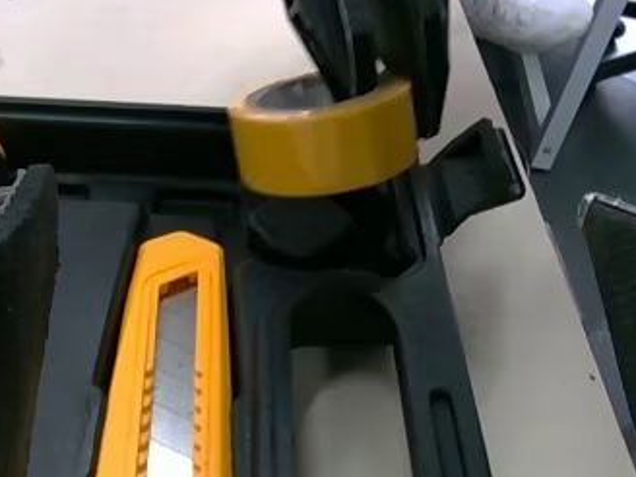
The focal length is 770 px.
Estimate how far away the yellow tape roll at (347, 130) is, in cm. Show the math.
Actual span ≈ 4.2 cm
Edge pixels: (235, 146), (414, 122)
Span in the image = √((414 - 235)² + (146 - 122)²) = 181 px
Depth = focal length × actual span / span in the image = 770 × 4.2 / 181 = 17.9 cm
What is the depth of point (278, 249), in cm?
20.0
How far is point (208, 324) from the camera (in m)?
0.182
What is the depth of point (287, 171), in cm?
17.5
